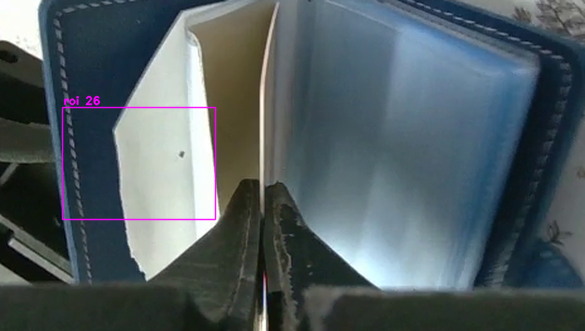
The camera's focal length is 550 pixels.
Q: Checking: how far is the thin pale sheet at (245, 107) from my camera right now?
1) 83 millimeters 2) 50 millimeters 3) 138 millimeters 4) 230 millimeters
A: 3)
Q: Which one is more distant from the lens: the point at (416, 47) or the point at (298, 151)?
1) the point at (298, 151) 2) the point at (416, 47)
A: 1)
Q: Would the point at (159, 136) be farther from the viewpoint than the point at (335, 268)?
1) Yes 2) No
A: 1)
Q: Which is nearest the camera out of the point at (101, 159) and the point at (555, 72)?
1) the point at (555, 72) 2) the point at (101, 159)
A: 1)
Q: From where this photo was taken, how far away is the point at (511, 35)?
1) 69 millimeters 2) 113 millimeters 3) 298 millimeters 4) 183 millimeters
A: 2)
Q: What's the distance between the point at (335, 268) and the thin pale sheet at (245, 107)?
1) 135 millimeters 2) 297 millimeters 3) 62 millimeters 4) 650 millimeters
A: 3)
